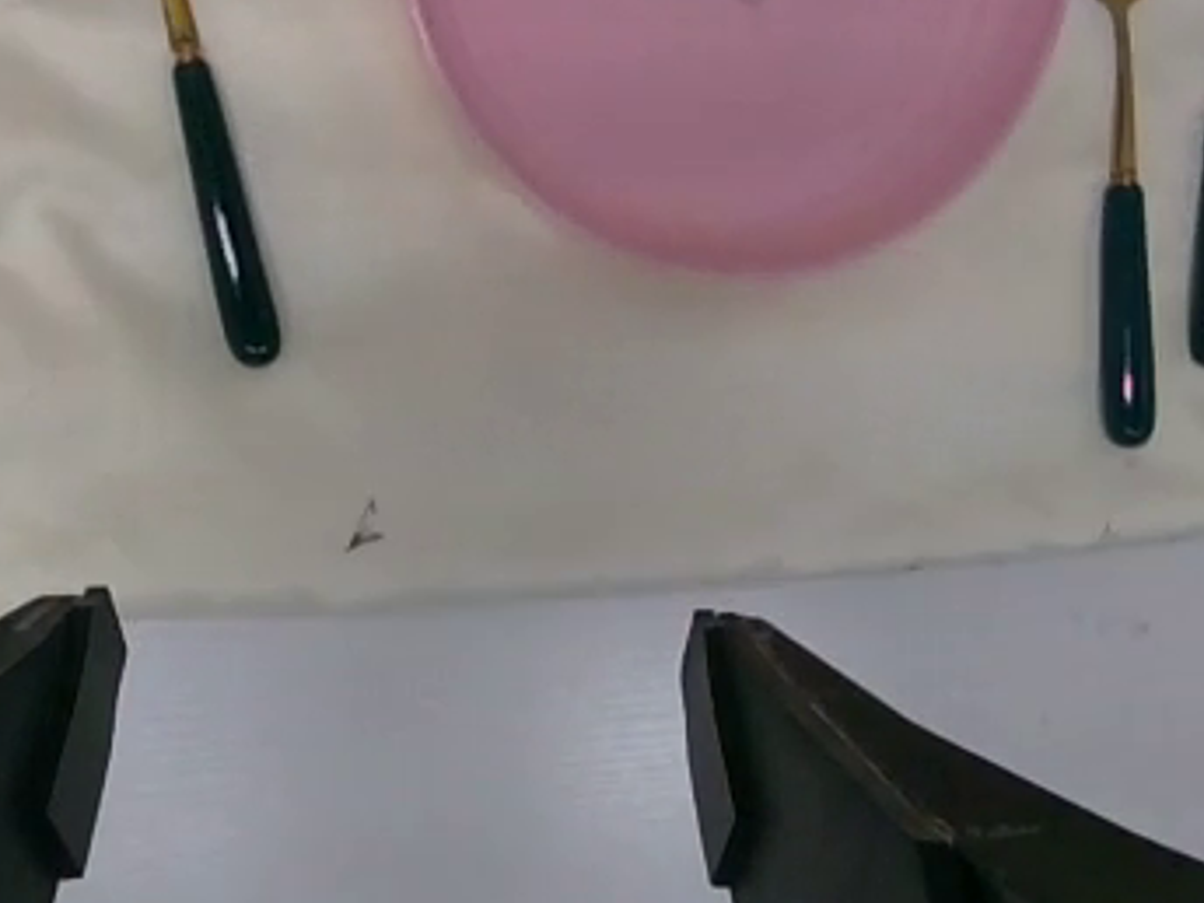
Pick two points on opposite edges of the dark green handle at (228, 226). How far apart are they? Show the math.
True size: about 8.3 cm
Edge pixels: (191, 60), (259, 364)
Size in pixels = sqrt((259 - 191)^2 + (364 - 60)^2) = 312 px
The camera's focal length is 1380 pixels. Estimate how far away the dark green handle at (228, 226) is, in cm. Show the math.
Depth = focal length * true size / size in pixels = 1380 * 8.3 / 312 = 36.7 cm
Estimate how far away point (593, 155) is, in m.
0.394
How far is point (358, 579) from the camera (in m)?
0.404
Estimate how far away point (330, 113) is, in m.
0.378
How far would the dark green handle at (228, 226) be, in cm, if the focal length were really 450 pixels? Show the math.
Depth = focal length * true size / size in pixels = 450 * 8.3 / 312 = 12.0 cm
